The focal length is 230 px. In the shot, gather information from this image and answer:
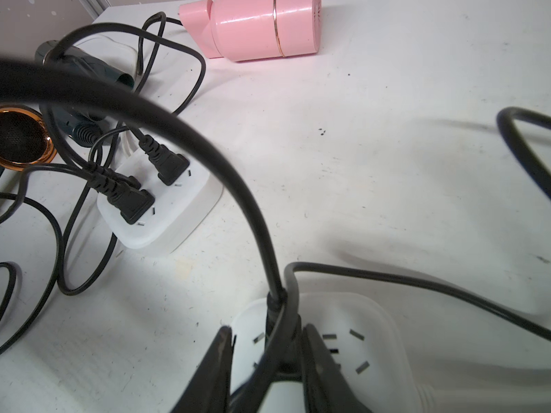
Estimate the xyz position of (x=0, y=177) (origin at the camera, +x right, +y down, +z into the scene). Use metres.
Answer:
(-0.344, -0.033, 0.275)

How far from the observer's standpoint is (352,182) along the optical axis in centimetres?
19.3

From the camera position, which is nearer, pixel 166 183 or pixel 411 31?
pixel 166 183

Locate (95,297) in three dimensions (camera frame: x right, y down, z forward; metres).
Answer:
(-0.160, 0.075, 0.199)

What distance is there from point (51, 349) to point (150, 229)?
0.13m

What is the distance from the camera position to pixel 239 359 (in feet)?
0.42

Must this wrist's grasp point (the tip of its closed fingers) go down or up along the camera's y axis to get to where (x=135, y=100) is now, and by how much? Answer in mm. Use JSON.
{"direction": "up", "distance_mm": 69}

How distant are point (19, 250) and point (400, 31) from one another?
475 millimetres

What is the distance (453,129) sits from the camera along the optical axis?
0.20m

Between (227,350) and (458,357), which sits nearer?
(227,350)

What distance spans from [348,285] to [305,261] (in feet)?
0.11

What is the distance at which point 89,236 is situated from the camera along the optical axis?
0.23 meters

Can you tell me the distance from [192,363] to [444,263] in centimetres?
18.1

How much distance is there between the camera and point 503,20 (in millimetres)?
235

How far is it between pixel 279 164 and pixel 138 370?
18.8cm

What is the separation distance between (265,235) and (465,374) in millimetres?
141

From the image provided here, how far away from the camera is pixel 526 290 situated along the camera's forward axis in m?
0.14

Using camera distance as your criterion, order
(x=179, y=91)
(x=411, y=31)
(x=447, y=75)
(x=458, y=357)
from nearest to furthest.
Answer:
1. (x=458, y=357)
2. (x=447, y=75)
3. (x=411, y=31)
4. (x=179, y=91)

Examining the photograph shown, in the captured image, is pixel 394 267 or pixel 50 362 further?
pixel 50 362

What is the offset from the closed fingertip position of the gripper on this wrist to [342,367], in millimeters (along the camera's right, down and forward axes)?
(35, 22, 17)

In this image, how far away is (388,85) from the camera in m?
0.23

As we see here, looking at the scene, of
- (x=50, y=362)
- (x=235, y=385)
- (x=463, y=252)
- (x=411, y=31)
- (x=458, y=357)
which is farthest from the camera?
(x=411, y=31)

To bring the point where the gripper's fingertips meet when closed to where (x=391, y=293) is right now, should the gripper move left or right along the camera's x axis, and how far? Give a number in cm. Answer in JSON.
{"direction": "right", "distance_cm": 7.8}

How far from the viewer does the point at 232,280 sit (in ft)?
0.59

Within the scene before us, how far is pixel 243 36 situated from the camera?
0.25 metres

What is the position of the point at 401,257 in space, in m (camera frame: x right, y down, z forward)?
(0.085, 0.032, 0.162)

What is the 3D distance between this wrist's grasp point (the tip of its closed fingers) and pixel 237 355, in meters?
0.05
